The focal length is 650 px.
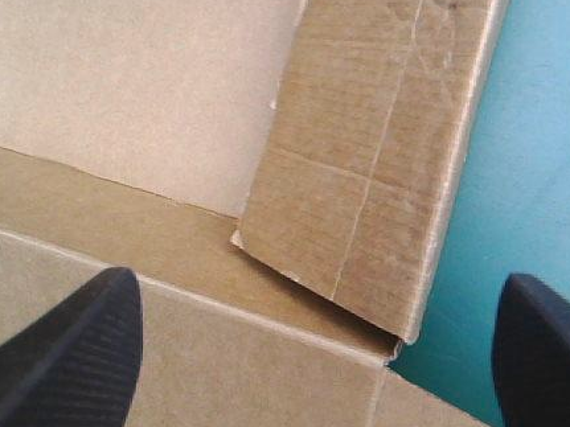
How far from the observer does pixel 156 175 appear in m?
0.336

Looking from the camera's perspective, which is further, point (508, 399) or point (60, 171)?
point (60, 171)

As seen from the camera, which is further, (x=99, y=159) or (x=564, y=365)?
(x=99, y=159)

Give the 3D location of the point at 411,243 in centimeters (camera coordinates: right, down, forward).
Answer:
(3.8, 0.9, 19.5)

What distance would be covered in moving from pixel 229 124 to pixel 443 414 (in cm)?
16.7

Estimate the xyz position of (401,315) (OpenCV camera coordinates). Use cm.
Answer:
(3.4, 2.9, 19.4)

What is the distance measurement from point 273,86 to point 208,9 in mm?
54

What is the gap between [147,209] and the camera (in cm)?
30.5

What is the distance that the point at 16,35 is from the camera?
0.358 meters

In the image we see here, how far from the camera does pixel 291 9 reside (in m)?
0.321

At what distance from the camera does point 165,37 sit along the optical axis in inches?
13.24

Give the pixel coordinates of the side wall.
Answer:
(392, 83)

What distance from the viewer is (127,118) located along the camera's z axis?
1.116 ft

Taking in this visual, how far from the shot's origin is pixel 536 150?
0.293m

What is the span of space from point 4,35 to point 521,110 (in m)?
0.275

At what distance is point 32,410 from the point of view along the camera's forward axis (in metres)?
0.083

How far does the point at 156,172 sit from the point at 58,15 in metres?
0.105
